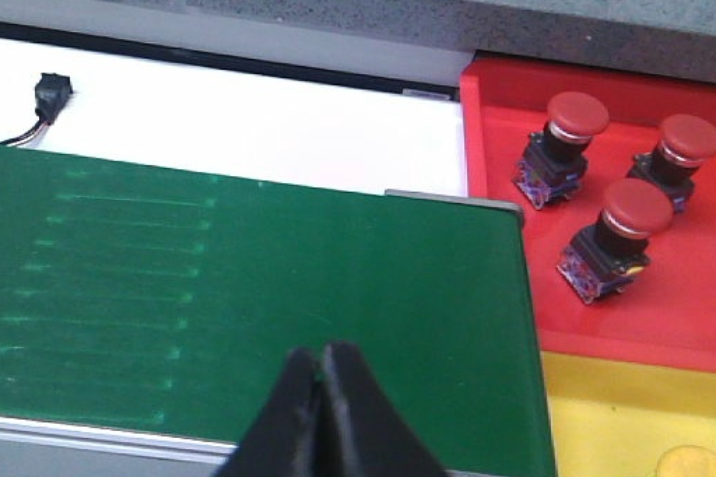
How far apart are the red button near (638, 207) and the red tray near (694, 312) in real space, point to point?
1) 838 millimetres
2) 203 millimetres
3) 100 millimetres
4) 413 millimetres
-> 3) 100 millimetres
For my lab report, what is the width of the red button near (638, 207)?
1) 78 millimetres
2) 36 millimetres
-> 2) 36 millimetres
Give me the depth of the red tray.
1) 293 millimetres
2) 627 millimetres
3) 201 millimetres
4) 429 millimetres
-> 4) 429 millimetres
